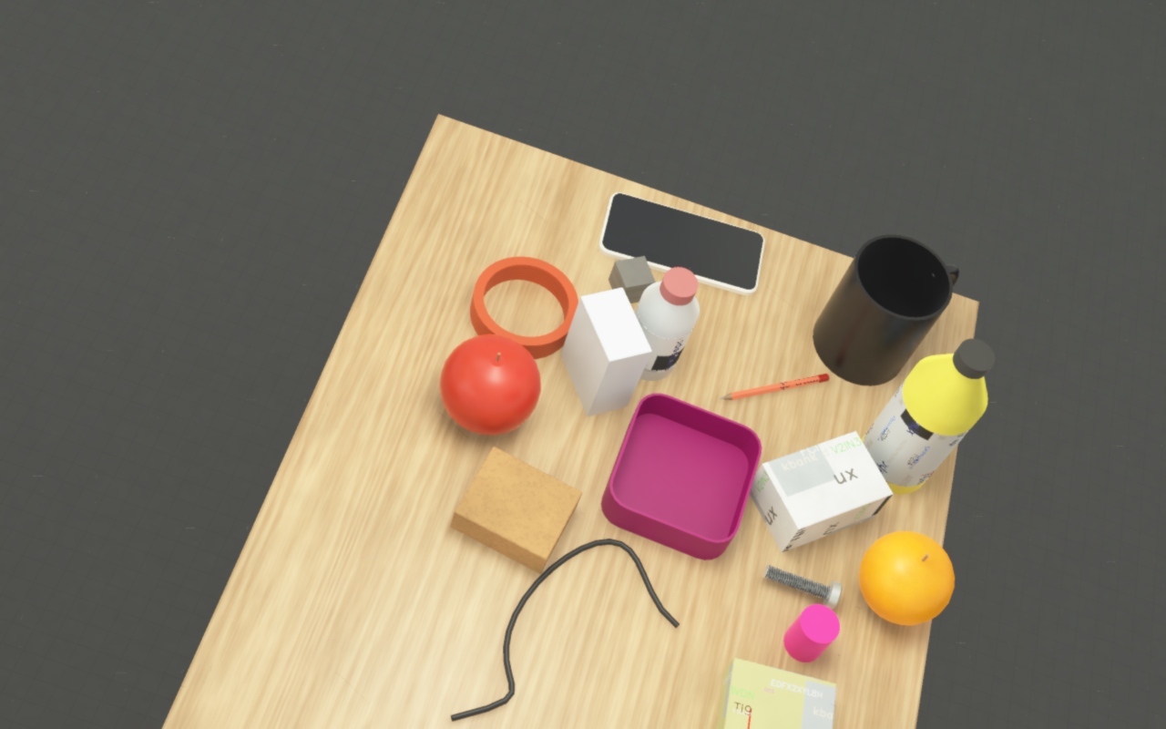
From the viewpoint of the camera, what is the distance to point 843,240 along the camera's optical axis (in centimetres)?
263.3

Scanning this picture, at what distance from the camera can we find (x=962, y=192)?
9.021 ft

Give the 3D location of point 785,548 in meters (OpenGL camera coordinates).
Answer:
(0.169, -0.153, -1.250)

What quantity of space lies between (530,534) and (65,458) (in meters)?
1.173

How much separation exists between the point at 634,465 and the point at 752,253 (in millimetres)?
263

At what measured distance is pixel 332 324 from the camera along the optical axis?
233.5 cm

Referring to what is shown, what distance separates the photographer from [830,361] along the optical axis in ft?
4.459

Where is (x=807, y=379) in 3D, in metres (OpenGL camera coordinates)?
(0.202, -0.014, -1.348)

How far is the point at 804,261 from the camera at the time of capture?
1.427 m

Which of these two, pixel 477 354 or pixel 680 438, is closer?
pixel 477 354

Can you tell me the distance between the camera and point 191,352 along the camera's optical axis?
2261 mm

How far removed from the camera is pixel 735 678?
1160 millimetres

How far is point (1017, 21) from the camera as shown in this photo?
302.8 cm

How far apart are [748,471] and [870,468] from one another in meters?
0.103

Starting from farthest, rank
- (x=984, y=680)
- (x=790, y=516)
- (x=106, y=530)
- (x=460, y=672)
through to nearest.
(x=984, y=680) → (x=106, y=530) → (x=790, y=516) → (x=460, y=672)

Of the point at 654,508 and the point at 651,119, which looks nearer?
the point at 654,508

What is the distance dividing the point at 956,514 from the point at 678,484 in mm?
1232
